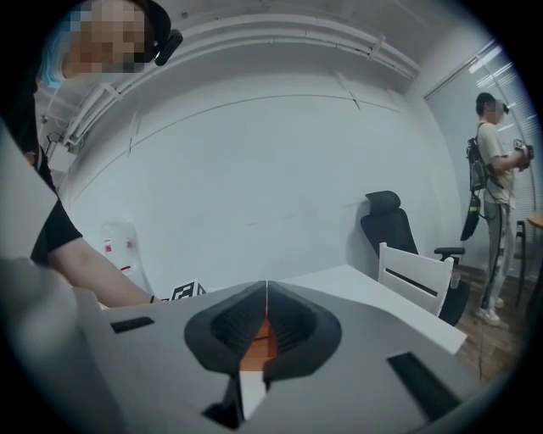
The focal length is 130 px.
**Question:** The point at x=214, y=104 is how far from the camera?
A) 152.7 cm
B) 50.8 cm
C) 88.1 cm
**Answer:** C

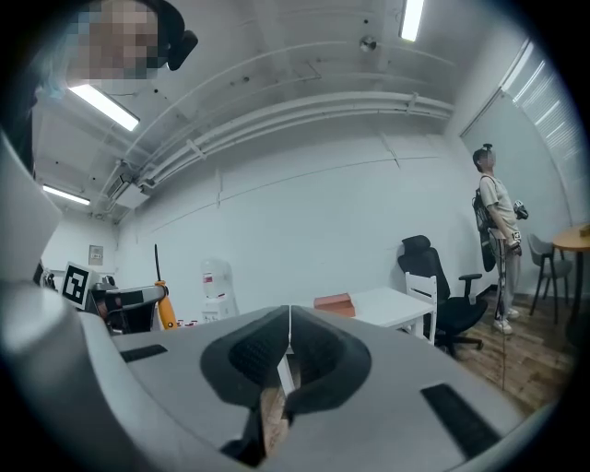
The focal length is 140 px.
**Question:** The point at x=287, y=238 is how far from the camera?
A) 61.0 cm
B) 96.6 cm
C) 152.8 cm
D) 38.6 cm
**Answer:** C

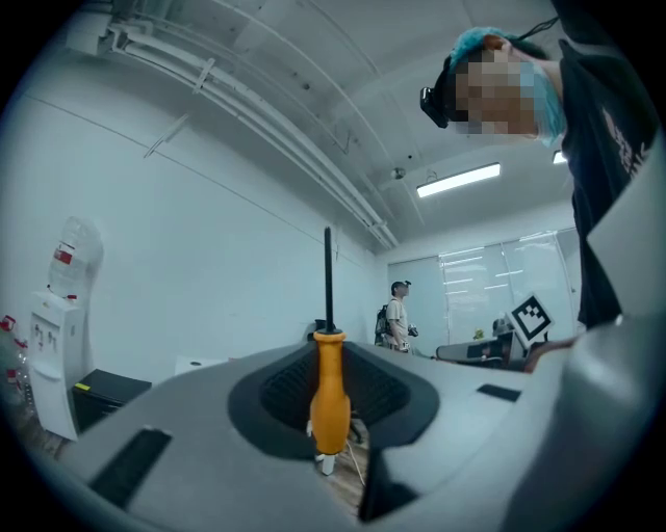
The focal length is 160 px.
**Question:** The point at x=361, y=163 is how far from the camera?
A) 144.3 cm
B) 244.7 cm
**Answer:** B

